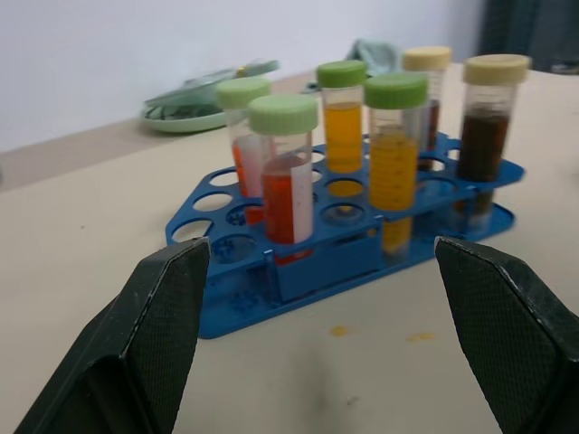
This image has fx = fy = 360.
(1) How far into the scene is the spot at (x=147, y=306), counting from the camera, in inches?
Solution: 2.5 inches
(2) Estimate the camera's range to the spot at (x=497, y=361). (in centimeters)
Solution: 7.3 centimeters
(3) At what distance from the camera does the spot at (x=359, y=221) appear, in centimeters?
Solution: 20.9 centimeters
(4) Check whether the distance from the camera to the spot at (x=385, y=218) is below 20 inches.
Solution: yes
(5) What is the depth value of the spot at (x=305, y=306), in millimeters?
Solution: 214 millimeters
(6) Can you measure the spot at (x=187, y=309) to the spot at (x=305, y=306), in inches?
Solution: 5.5 inches
